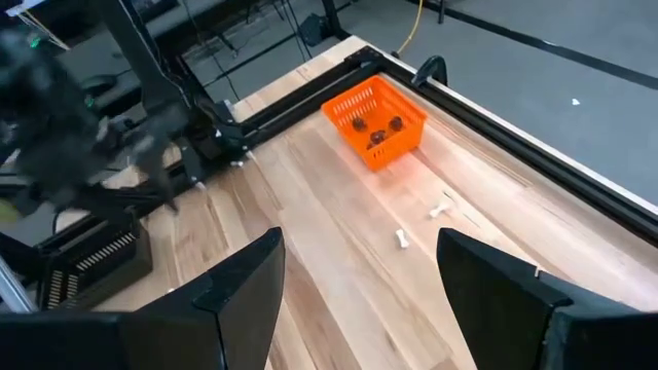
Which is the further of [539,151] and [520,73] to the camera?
[520,73]

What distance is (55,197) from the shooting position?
30.1cm

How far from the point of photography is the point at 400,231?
0.43m

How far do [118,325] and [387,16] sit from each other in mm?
2874

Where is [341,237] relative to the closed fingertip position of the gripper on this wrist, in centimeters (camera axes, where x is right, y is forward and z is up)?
(-0.1, 34.7, -5.4)

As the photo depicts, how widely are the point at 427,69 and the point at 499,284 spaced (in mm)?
565

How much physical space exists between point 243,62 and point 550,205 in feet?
9.11

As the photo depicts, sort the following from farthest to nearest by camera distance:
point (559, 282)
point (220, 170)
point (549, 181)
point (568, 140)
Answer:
point (568, 140) → point (220, 170) → point (549, 181) → point (559, 282)

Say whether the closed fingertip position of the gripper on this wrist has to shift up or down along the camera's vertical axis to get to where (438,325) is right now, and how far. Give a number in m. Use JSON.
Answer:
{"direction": "down", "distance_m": 0.131}

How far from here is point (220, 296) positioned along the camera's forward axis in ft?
0.20

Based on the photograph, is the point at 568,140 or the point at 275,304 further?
the point at 568,140

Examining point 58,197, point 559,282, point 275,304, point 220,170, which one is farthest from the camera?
point 220,170

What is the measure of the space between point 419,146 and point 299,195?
0.20 m

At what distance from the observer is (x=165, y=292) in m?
0.49

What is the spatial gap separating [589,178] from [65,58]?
149.2 cm

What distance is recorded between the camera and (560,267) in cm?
35.1

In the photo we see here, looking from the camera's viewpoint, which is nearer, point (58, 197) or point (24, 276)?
point (58, 197)

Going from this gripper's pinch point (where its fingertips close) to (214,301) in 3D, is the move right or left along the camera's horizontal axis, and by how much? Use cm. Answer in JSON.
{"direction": "left", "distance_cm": 3.2}

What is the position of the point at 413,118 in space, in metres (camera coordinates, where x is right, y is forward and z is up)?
(0.119, 0.503, 0.100)

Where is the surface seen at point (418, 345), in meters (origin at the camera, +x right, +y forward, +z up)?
(0.087, 0.346, -0.168)

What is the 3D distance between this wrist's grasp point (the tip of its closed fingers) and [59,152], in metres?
0.31

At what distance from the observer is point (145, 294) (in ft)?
1.62

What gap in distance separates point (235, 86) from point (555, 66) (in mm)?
2091

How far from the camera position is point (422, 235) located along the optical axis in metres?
0.42

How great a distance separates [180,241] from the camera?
1.783ft

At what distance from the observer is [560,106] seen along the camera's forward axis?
61.20 inches

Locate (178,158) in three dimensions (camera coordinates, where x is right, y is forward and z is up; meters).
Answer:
(-0.323, 0.684, 0.054)
